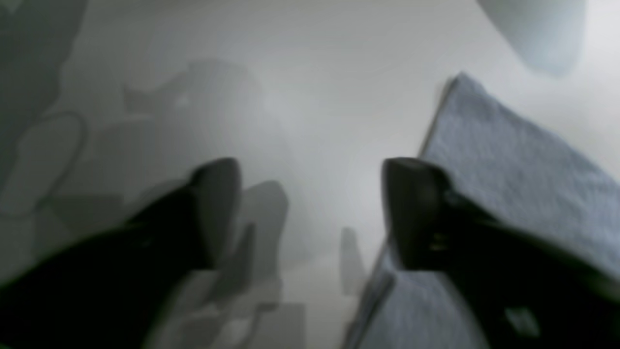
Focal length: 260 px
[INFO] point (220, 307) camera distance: 19cm
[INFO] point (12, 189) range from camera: 18cm
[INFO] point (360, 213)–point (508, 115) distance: 17cm
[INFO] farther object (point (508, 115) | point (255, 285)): point (508, 115)
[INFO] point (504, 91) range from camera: 24cm
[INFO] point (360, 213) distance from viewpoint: 21cm
